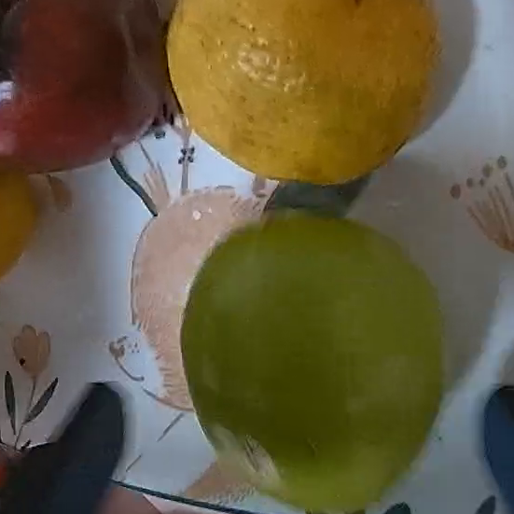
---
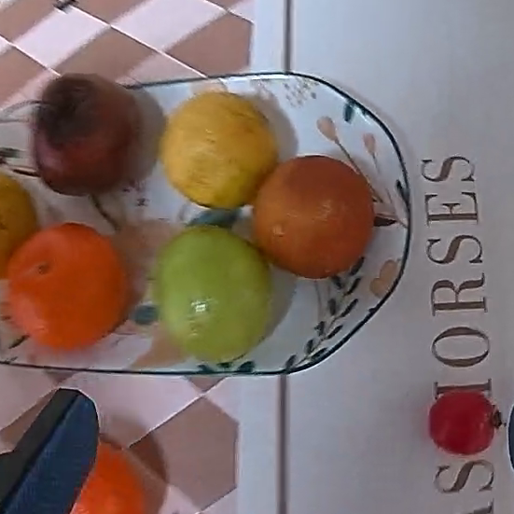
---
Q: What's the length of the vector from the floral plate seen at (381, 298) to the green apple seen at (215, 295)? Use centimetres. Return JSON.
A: {"value_cm": 7.5}
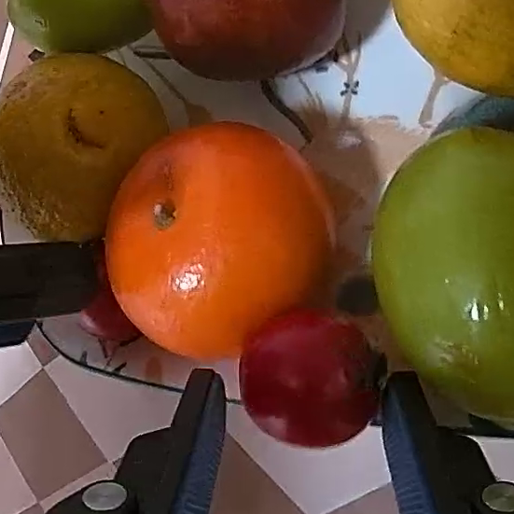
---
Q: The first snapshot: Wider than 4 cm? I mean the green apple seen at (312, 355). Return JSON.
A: {"value": true}
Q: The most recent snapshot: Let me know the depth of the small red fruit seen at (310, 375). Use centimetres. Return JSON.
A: {"value_cm": 11.3}
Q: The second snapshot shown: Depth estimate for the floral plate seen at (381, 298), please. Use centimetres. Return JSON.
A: {"value_cm": 25.8}
